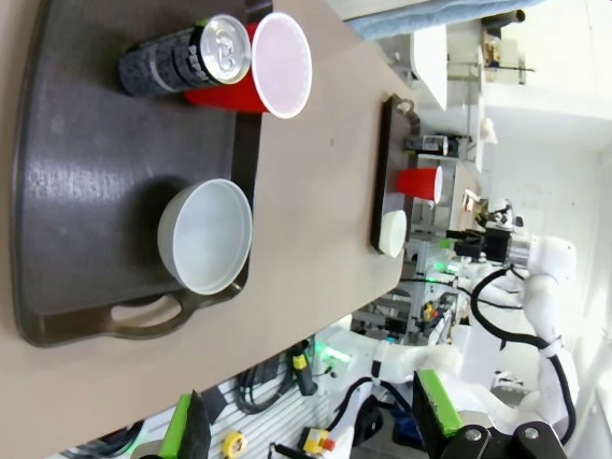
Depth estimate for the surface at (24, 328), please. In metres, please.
0.232

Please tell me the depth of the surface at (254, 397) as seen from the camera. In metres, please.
0.837

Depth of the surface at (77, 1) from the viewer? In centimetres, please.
24.3

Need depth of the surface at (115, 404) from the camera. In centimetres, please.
33.5

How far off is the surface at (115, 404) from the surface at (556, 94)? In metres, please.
4.567

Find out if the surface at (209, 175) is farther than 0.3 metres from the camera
yes

